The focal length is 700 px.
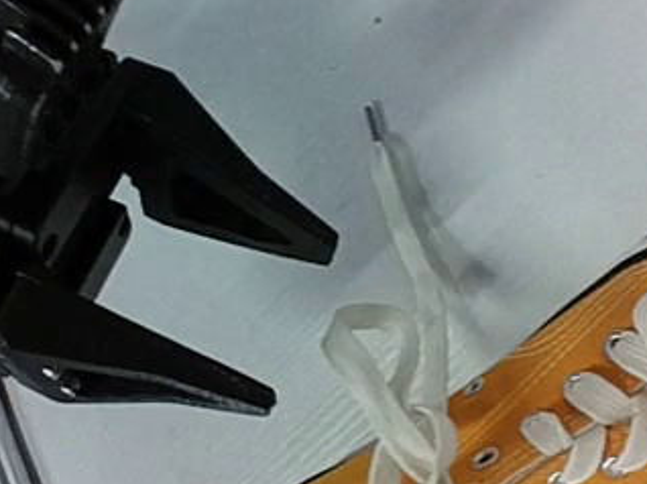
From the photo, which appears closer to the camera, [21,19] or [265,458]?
[21,19]

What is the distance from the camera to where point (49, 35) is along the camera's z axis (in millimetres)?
132

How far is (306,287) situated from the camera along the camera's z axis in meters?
0.310

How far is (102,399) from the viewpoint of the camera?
0.214 m

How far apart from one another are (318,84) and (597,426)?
20.4 centimetres

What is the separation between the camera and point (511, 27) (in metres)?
0.273

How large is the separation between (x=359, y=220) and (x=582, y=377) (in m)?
0.131

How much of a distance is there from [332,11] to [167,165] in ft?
0.488

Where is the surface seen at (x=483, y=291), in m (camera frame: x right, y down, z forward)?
(0.061, 0.020, 0.264)

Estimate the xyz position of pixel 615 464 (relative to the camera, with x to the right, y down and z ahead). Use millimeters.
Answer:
(83, 65, 183)

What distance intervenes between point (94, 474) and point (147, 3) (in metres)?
0.284

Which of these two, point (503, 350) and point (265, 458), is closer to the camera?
point (503, 350)

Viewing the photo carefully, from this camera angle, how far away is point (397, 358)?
27.1 centimetres

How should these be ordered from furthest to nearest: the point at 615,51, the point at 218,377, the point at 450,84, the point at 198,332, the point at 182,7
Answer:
the point at 182,7 > the point at 198,332 > the point at 450,84 > the point at 615,51 > the point at 218,377

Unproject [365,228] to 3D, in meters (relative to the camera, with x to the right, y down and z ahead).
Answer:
(0.018, -0.006, 0.298)

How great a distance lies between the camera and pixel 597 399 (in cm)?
18.8

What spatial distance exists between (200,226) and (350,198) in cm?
8.4

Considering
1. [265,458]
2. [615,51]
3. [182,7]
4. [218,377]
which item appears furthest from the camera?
[182,7]

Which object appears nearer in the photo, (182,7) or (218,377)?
(218,377)

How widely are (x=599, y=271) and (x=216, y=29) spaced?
0.241 metres

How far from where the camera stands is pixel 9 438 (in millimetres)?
413

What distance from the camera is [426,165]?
0.287 m

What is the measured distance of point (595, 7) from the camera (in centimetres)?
25.4
